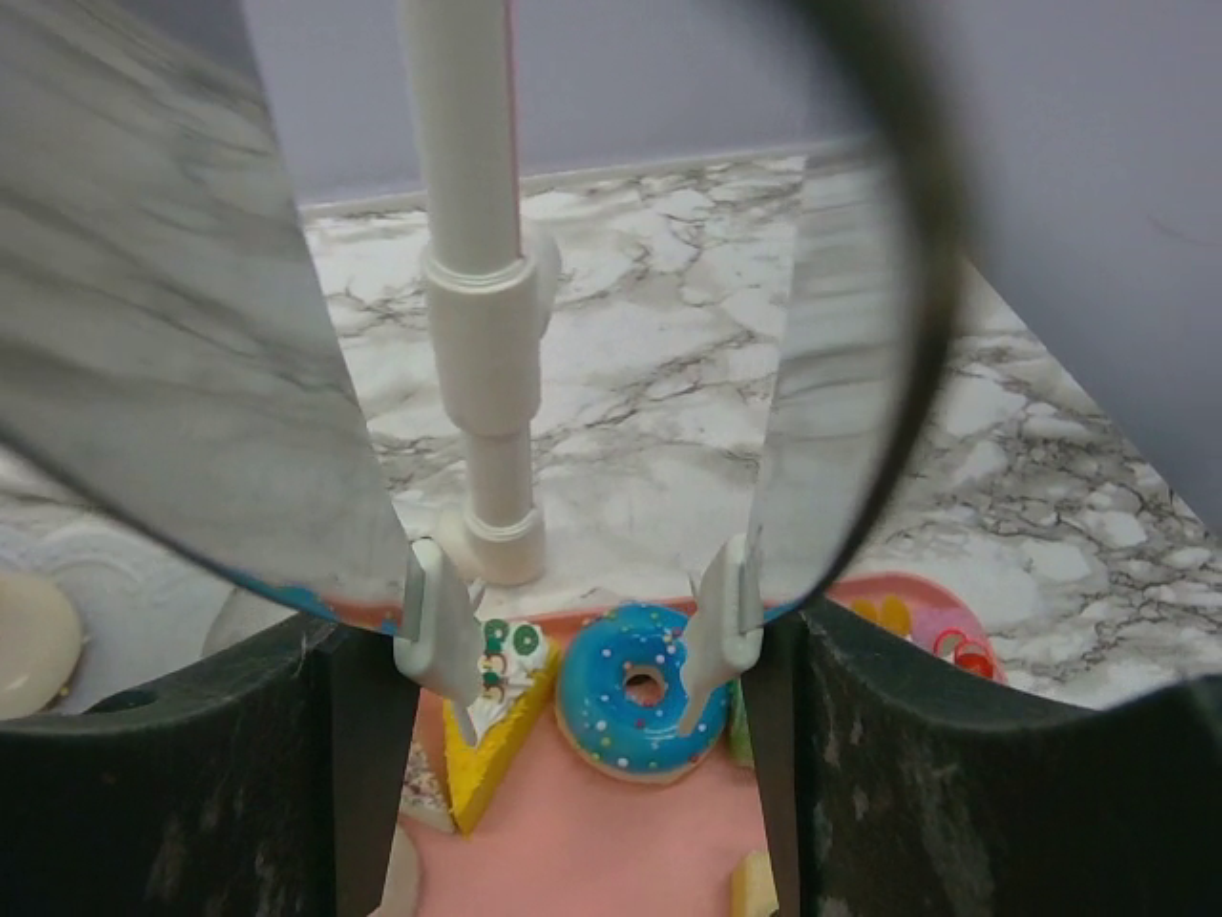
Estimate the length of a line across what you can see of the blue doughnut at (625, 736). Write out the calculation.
True size ~ 6.5 cm
Edge pixels: (596, 622), (681, 773)
Apparent size = sqrt((681 - 596)**2 + (773 - 622)**2) = 173 px
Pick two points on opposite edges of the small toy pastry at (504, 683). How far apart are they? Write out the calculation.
True size ~ 6.6 cm
Edge pixels: (449, 793), (535, 625)
Apparent size = sqrt((535 - 449)**2 + (793 - 625)**2) = 189 px
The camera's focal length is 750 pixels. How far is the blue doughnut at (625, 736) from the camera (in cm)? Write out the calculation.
Depth = focal length * true size / apparent size = 750 * 6.5 / 173 = 28.2 cm
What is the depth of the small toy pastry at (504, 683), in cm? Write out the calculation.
Depth = focal length * true size / apparent size = 750 * 6.6 / 189 = 26.2 cm
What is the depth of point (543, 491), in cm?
37.9
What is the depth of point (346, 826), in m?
0.100
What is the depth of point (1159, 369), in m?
0.425
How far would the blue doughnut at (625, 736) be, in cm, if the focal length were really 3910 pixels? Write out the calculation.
Depth = focal length * true size / apparent size = 3910 * 6.5 / 173 = 146.9 cm
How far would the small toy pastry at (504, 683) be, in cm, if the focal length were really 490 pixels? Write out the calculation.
Depth = focal length * true size / apparent size = 490 * 6.6 / 189 = 17.1 cm
